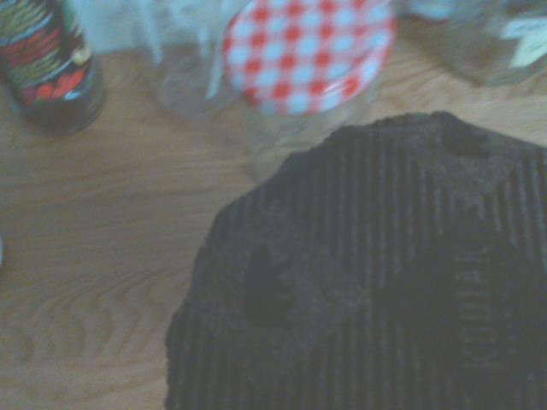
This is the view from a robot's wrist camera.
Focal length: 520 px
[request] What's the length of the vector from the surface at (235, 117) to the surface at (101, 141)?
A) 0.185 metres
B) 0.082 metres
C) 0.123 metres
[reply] B
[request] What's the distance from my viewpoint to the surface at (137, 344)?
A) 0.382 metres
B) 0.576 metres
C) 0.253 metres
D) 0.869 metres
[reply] C
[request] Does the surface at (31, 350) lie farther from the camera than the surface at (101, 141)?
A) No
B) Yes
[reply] A
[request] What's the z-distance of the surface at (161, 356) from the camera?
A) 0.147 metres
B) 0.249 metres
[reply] B
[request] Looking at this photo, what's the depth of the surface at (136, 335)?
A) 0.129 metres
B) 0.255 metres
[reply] B
